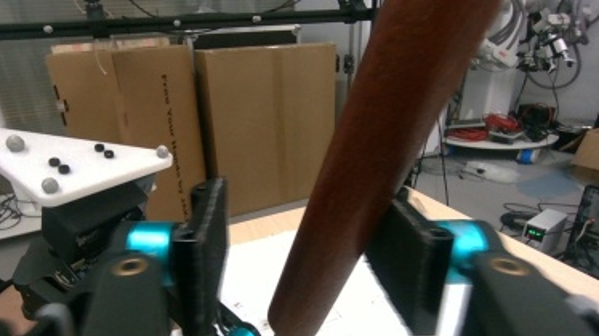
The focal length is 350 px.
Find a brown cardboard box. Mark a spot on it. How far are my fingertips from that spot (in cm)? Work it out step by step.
Where the fingertips would meet: pixel (287, 211), depth ≈ 11.2 cm
Brown cardboard box: pixel (268, 84), depth ≈ 185.6 cm
Forward = object depth - fingertip depth = 185.6 - 11.2 = 174.4 cm
Right of the fingertips ≈ 3.8 cm
Down from the fingertips ≈ -58.0 cm
Distance = sqrt(forward^2 + right^2 + down^2) = sqrt(174.4^2 + 3.8^2 + (-58.0)^2) = 183.8 cm
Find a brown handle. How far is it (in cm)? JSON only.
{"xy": [428, 31], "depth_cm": 5.6}
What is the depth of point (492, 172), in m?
2.447
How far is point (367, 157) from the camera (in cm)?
7.0
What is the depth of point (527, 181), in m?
2.288
